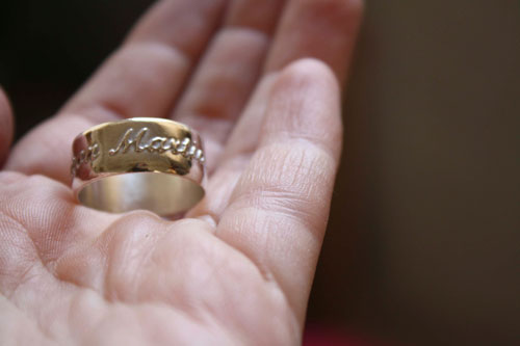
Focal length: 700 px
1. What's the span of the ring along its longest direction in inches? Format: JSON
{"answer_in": 0.8}
